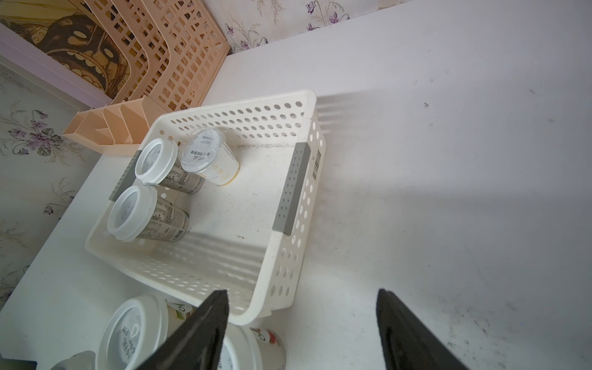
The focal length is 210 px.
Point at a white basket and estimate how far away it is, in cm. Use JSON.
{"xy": [233, 255], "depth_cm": 27.2}
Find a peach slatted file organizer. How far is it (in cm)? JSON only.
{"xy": [109, 129], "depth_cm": 46.8}
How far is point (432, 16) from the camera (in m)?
0.313
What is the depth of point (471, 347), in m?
0.155
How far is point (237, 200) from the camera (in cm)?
31.0
